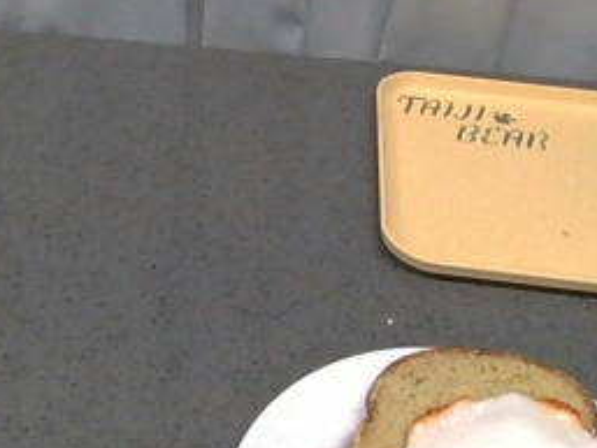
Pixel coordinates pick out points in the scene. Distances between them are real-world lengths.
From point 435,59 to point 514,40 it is 6.3 centimetres.
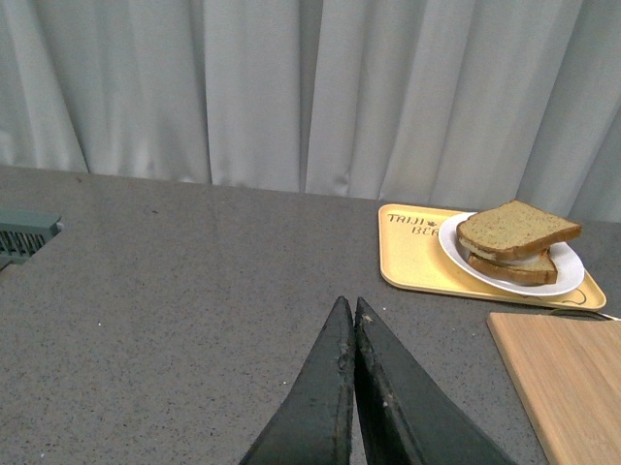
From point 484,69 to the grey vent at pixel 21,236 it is 79.1 centimetres.
